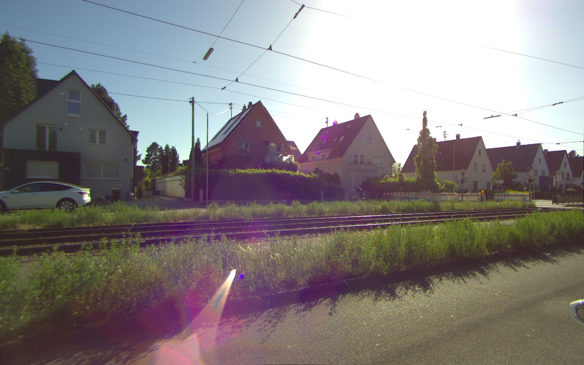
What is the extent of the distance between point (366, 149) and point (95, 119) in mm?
30668

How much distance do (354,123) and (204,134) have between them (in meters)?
23.7

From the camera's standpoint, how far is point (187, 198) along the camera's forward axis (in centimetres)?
2642

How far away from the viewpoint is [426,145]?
37426 mm

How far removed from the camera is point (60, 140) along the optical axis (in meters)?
23.7

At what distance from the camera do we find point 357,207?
17127mm

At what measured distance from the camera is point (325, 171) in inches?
1623

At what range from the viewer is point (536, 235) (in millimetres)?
7872

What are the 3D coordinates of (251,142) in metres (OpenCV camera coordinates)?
(-4.56, -4.38, 32.17)

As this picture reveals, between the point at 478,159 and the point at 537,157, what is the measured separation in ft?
76.4

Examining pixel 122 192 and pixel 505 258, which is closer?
pixel 505 258

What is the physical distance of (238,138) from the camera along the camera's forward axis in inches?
1236

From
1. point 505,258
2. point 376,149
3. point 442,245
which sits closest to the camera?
point 442,245

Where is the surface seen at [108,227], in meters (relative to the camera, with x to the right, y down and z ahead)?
(-6.49, 1.45, 10.45)

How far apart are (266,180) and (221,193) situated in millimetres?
4041

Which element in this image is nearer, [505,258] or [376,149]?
[505,258]

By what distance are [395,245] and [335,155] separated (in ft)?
111

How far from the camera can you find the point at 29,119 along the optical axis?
22814mm

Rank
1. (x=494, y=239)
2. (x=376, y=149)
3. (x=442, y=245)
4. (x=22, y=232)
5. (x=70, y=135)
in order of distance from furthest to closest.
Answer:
(x=376, y=149) → (x=70, y=135) → (x=22, y=232) → (x=494, y=239) → (x=442, y=245)

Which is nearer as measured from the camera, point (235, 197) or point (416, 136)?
point (235, 197)

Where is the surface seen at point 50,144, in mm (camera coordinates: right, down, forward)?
(-21792, -3472, 26762)

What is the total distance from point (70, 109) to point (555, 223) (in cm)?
3761

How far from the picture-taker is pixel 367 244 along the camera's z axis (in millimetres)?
5891
